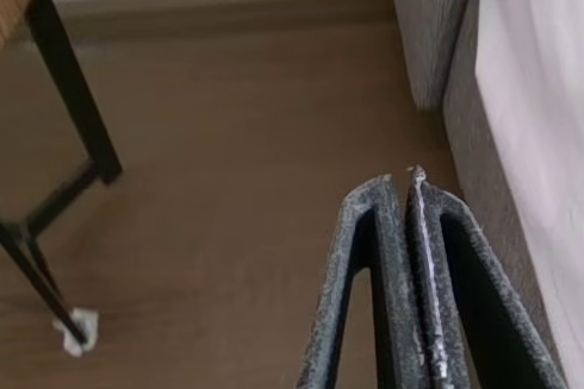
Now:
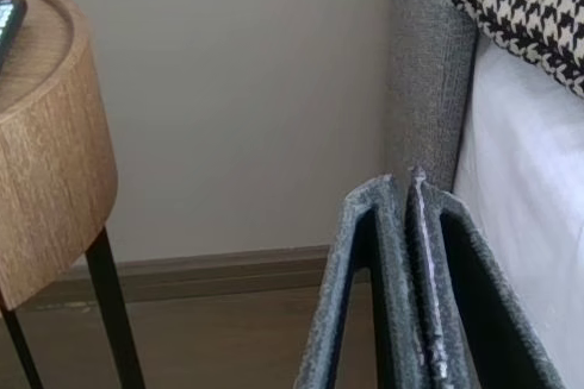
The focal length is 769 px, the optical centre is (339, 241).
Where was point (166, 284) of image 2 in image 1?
[133, 26]
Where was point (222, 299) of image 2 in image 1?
[200, 43]
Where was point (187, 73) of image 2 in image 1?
out of view
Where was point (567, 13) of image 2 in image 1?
out of view
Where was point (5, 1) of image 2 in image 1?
out of view
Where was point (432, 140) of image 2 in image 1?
out of view
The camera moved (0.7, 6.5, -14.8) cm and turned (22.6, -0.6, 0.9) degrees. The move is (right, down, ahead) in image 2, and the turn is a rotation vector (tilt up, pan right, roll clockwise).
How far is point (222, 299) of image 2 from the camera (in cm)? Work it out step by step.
In image 1: (200, 43)
Lens distortion: small
Corrected for the turn = (200, 43) rotated by (-22.6, 0.6, -0.9) degrees = (211, 353)
Parallax in y = 353 - 299 = 54 px
Pixels from centre = 353 - 241 = 112 px
Depth = (focal length · move down - pixels from centre · move ahead) / parallax = (769 · 6.5 - 112 · (-14.8)) / 54 = (4998.5 - (-1657.6)) / 54 = 6656.1 / 54 = 123.3 cm
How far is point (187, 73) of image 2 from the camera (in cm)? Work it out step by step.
In image 1: out of view, so can't triangulate
Depth ≈ 100.2 cm
